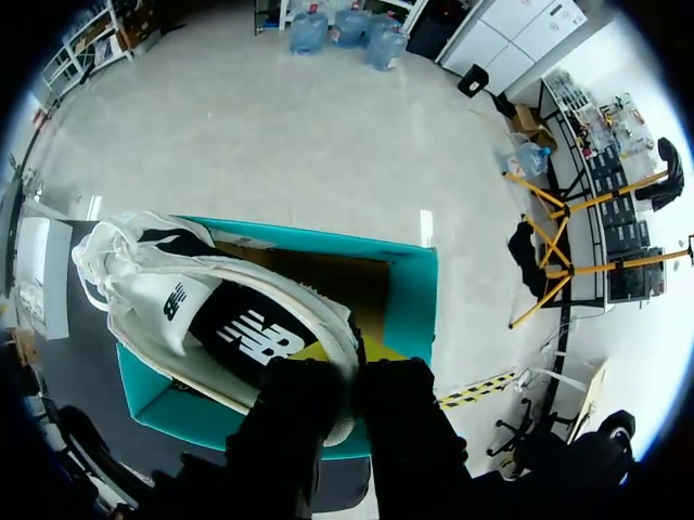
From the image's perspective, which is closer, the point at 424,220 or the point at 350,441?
the point at 350,441

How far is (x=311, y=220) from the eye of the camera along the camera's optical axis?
1.188 meters

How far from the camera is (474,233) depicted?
1429mm

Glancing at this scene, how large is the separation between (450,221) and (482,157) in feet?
2.556

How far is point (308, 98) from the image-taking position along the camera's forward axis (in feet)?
4.191

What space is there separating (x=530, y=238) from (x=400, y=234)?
4.484ft

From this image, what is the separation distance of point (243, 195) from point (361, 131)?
83.3 cm

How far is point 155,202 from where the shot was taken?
38.57 inches

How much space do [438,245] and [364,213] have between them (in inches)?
19.80

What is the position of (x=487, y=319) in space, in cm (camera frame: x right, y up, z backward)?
(98.8, -45.2, -137.5)

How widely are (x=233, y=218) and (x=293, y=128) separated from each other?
0.657 meters

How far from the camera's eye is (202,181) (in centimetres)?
106.9

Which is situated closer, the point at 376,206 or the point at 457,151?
the point at 376,206

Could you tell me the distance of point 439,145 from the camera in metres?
1.466

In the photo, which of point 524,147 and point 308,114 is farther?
point 524,147

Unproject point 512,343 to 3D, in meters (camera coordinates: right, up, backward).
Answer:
(1.341, -0.724, -1.424)

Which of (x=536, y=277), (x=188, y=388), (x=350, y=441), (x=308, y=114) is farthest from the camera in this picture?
(x=536, y=277)

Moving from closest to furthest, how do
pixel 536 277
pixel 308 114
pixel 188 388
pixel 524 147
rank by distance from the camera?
1. pixel 188 388
2. pixel 308 114
3. pixel 524 147
4. pixel 536 277

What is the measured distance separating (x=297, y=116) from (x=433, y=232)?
1.130m

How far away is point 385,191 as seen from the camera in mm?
1308

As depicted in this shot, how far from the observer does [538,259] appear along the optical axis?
5.190ft

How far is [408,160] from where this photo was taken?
1375 mm

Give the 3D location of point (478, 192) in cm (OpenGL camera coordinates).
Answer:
(98.7, 48.2, -149.5)
